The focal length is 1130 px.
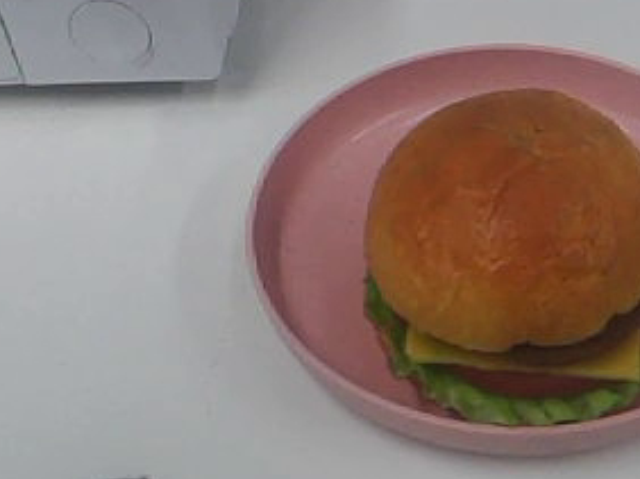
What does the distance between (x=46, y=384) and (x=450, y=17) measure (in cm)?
27.6

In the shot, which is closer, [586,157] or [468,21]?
[586,157]

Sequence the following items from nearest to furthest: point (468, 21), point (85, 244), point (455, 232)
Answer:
1. point (455, 232)
2. point (85, 244)
3. point (468, 21)

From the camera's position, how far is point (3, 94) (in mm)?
559

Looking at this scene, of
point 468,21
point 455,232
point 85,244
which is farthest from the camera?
point 468,21

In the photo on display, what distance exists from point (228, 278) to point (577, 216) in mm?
171

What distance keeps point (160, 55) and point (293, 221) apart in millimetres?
110

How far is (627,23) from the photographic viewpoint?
0.565 metres

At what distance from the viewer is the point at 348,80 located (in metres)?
0.549

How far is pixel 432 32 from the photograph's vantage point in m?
0.569

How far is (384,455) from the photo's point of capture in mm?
407

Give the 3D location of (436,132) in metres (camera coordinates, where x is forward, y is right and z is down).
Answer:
(0.377, 0.039, -0.036)

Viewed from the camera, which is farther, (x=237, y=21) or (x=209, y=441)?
(x=237, y=21)

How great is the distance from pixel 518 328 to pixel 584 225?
0.125 ft

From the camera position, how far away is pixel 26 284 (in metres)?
0.476

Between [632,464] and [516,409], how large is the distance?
2.11 inches

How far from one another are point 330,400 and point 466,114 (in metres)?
0.122

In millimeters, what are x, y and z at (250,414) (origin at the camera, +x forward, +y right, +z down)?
(423, -26, 65)

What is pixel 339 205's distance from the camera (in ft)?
1.578

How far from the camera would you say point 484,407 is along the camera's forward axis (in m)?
0.379

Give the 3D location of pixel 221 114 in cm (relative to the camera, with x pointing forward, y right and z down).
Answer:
(53.8, -4.6, -5.9)

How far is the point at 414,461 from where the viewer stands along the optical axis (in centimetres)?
40.4
